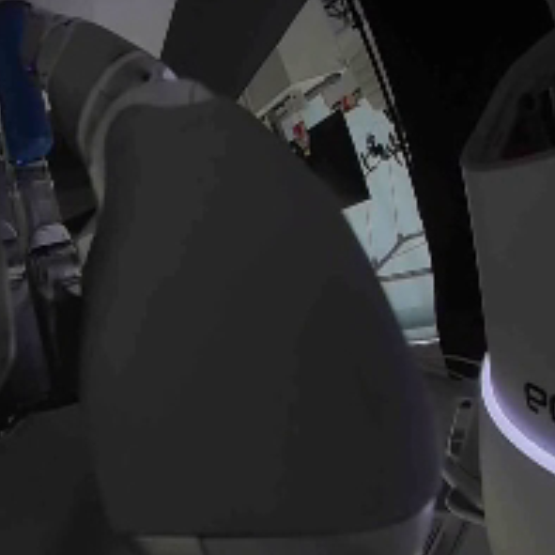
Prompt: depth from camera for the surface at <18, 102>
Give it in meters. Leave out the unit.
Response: 0.096

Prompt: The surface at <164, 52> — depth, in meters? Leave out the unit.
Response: 0.208

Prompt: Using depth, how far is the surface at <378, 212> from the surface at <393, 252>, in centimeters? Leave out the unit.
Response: 35.4

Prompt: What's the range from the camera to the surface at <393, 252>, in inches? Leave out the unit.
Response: 161.1

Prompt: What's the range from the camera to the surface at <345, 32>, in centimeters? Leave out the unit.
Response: 230.9

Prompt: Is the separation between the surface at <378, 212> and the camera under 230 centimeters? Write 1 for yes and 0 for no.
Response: 0

